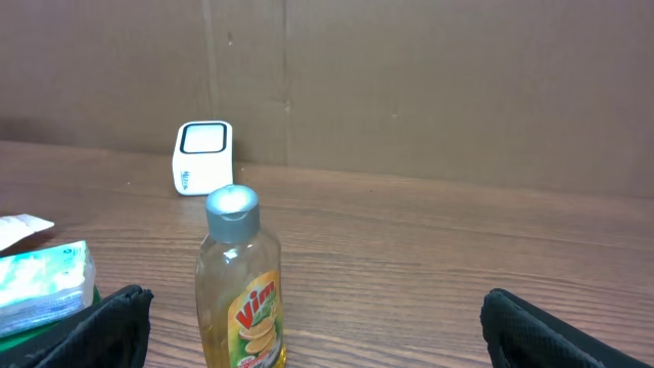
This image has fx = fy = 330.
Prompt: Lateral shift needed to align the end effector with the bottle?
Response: It's 5.2cm left.

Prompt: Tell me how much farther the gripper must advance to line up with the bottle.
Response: 8.6cm from the fingertips.

